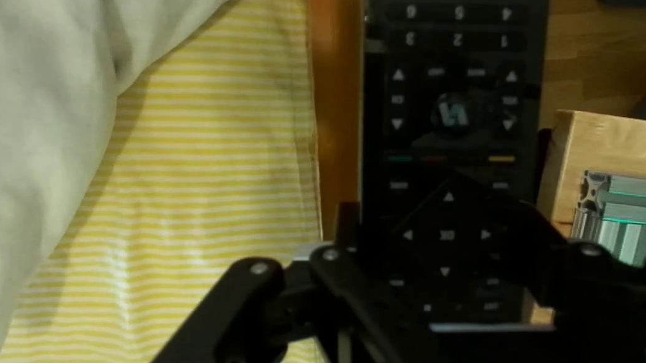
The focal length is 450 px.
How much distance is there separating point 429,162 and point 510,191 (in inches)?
1.14

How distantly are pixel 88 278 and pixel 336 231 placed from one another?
11.46 inches

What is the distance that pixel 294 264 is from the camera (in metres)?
0.128

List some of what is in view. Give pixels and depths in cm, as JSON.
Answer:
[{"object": "footboard", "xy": [336, 112], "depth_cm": 24.9}]

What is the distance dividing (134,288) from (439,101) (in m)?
0.303

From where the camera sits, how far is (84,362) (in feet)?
1.215

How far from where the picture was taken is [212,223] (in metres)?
0.356

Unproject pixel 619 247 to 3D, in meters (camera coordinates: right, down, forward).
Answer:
(0.247, 0.055, 0.366)

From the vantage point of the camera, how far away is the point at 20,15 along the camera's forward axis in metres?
0.214

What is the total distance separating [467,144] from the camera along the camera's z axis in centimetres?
14.6

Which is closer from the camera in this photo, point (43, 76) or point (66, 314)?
point (43, 76)

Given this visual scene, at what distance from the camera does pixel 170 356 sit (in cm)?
8.9

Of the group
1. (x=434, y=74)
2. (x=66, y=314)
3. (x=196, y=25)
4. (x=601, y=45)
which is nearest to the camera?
(x=434, y=74)

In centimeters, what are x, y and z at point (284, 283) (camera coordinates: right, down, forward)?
(-1.0, 2.6, 11.8)

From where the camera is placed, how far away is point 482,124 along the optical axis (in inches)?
5.67

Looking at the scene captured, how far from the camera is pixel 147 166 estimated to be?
0.343m

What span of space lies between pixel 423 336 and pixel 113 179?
1.023ft

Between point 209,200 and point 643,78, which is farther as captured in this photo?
point 643,78
